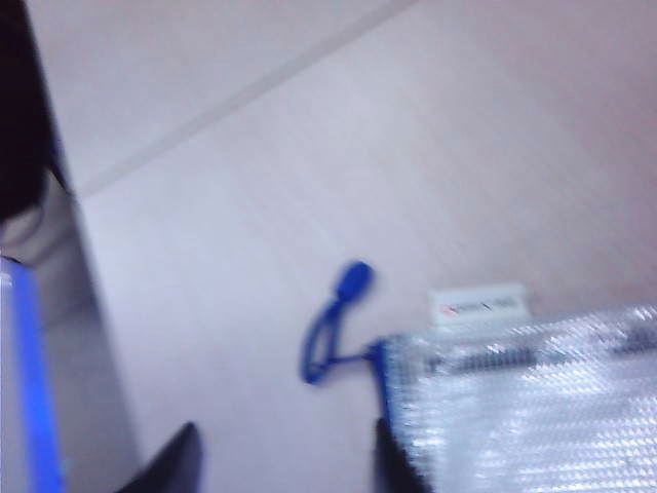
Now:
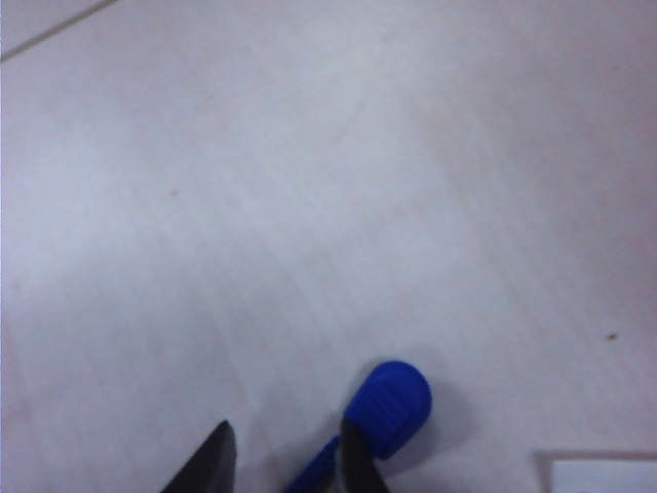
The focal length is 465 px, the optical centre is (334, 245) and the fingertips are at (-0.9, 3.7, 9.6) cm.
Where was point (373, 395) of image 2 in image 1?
[345, 277]
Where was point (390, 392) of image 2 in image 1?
[351, 274]
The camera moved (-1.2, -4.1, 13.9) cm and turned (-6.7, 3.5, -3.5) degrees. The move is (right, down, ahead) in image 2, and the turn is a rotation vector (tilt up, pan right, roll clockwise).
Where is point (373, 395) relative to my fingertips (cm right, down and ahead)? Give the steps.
In image 1: (345, 277)
Lens distortion: small
With the camera's turn undone = (345, 277) rotated by (6.7, -3.5, 3.5) degrees = (316, 222)
Shift in y = 222 − 395 = -173 px
Pixels from centre = 222 − 245 = -23 px
Depth = (focal length × move down − pixels from centre × move ahead) ÷ shift = (465 × (-4.1) − (-23) × 13.9) ÷ (-173) = (-1906.5 − (-319.7)) ÷ (-173) = -1586.8 ÷ (-173) = 9.2 cm
Right of the camera = (x − centre x) × depth ÷ focal length = (373 − 334) × 9.2 ÷ 465 = 0.8 cm
Down from the camera = (y − centre y) × depth ÷ focal length = (395 − 245) × 9.2 ÷ 465 = 3.0 cm
Offset = (right, down, depth) − fingertips = (0.8, 3.0, 9.2) − (-0.9, 3.7, 9.6) = (1.7, -0.7, -0.4) cm
Between the fingers? yes
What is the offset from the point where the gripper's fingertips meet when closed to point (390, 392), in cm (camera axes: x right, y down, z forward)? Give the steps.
In image 1: (351, 274)
Lens distortion: small
With the camera's turn undone = (351, 274) rotated by (6.7, -3.5, 3.5) degrees = (322, 220)
Shift in y = 220 − 392 = -172 px
Pixels from centre = 220 − 245 = -25 px
Depth = (focal length × move down − pixels from centre × move ahead) ÷ shift = (465 × (-4.1) − (-25) × 13.9) ÷ (-172) = (-1906.5 − (-347.5)) ÷ (-172) = -1559 ÷ (-172) = 9.1 cm
Right of the camera = (x − centre x) × depth ÷ focal length = (390 − 334) × 9.1 ÷ 465 = 1.1 cm
Down from the camera = (y − centre y) × depth ÷ focal length = (392 − 245) × 9.1 ÷ 465 = 2.9 cm
Offset = (right, down, depth) − fingertips = (1.1, 2.9, 9.1) − (-0.9, 3.7, 9.6) = (2.0, -0.8, -0.5) cm
Between the fingers? maybe
